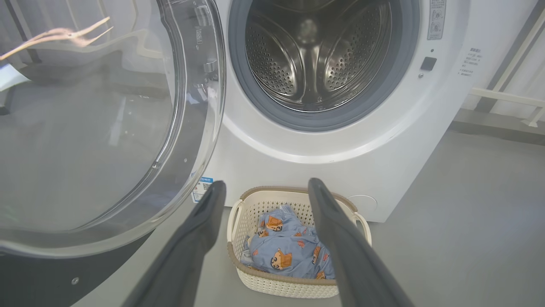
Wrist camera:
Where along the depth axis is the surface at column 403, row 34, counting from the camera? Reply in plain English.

I'd say 33.7 cm.

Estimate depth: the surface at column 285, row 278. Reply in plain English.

Maybe 35.8 cm.

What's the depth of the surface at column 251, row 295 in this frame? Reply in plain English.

Approximately 44.8 cm.

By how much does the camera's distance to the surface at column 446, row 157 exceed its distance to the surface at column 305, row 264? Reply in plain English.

It's 49.0 cm farther away.

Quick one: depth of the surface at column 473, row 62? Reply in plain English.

It's roughly 33.6 cm from the lens.

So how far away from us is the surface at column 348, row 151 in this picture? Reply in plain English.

Roughly 47.6 cm.

